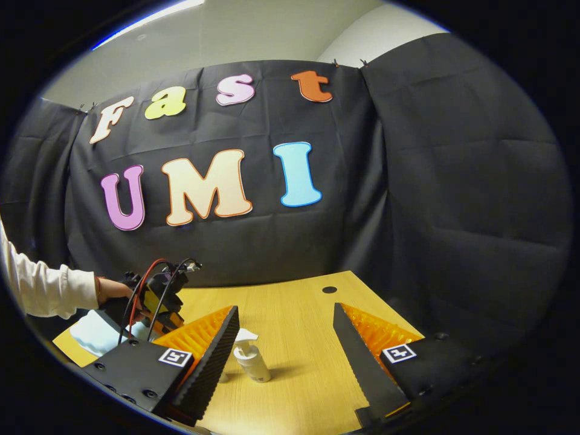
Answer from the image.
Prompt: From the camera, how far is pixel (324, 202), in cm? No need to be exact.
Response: I'd estimate 81 centimetres.

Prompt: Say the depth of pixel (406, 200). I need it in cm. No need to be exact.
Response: Estimated at 77 centimetres.

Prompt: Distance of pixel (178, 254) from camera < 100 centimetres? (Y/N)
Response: Y

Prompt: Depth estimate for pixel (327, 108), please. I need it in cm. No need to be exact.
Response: Its depth is about 84 centimetres.

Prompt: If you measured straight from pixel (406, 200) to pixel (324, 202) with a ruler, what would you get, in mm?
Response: Around 394 millimetres.

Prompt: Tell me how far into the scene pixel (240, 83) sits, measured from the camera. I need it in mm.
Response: Maybe 789 millimetres.

